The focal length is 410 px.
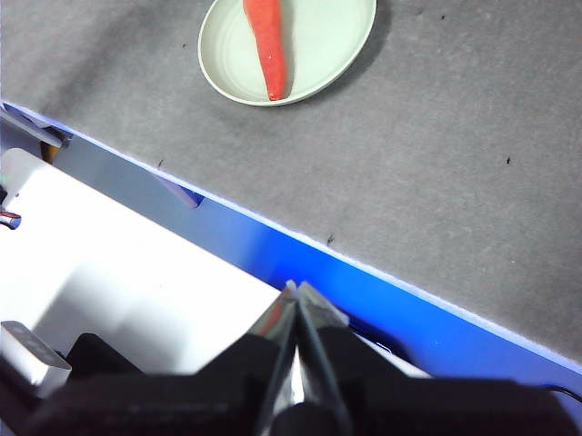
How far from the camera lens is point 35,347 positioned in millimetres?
357

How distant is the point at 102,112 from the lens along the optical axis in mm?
503

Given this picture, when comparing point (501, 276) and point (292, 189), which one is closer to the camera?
point (501, 276)

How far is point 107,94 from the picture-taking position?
51.1cm

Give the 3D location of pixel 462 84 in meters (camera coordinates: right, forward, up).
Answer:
(0.148, 0.371, 0.120)

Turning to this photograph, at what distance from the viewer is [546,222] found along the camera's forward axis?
1.031 ft

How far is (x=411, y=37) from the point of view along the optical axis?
0.403 meters

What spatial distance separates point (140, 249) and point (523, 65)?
15.67 inches

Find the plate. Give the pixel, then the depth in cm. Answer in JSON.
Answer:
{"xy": [327, 44], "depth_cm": 42.8}

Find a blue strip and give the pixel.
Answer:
(364, 291)

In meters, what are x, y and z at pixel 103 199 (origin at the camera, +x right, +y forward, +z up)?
(-0.218, 0.460, 0.019)

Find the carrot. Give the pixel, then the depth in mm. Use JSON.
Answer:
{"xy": [270, 50], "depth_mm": 418}

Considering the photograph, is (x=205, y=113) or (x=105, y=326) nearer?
(x=105, y=326)

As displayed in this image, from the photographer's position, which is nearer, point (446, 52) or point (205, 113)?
point (446, 52)

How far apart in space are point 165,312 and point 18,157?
316 mm

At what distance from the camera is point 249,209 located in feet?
1.309

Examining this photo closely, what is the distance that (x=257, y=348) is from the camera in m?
0.089

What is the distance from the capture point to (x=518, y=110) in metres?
0.348

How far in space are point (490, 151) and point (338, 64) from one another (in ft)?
0.550

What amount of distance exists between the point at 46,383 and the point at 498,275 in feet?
1.203
